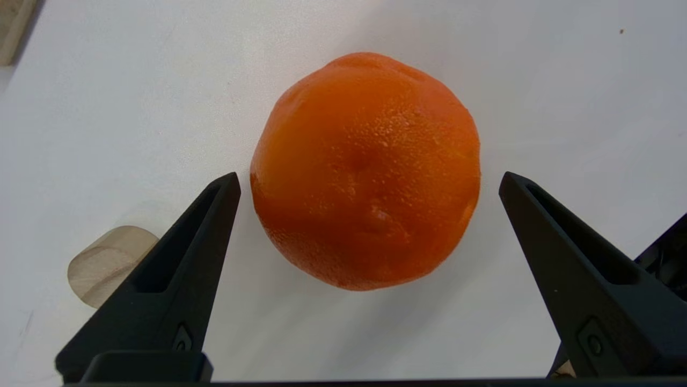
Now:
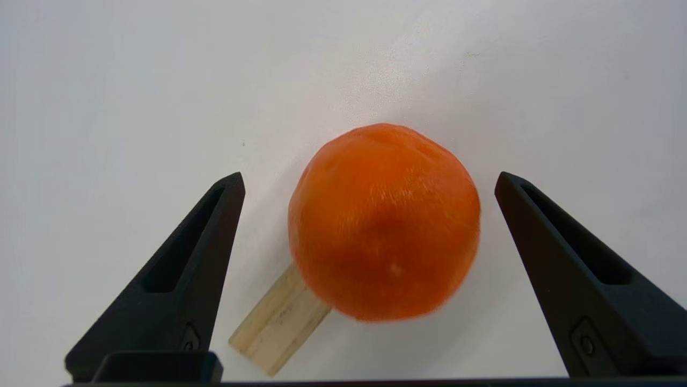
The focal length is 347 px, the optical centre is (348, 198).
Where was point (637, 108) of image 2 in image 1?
out of view
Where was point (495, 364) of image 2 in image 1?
[313, 42]
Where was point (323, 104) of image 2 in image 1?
out of view
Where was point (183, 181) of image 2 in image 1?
out of view
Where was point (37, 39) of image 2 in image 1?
out of view
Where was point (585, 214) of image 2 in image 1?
out of view
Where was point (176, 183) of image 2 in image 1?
out of view
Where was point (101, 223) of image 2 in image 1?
out of view
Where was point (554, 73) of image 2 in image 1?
out of view
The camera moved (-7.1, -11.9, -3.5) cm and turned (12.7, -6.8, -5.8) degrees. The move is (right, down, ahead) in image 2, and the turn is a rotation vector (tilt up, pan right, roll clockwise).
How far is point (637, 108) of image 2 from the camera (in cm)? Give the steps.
Same point in image 1: out of view, so can't triangulate
Depth ≈ 16.5 cm
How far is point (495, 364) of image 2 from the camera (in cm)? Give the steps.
Same point in image 1: (313, 42)
Lens distortion: small
With the camera's turn undone = (313, 42) rotated by (-12.7, 6.8, 5.8) degrees = (366, 127)
Disparity in y = 127 − 364 = -237 px
Pixels from centre = 127 − 198 = -71 px
Depth = (focal length × move down − pixels from centre × move ahead) / disparity = (347 × (-11.9) − (-71) × (-3.5)) / (-237) = (-4129.3 − 248.5) / (-237) = -4377.8 / (-237) = 18.5 cm
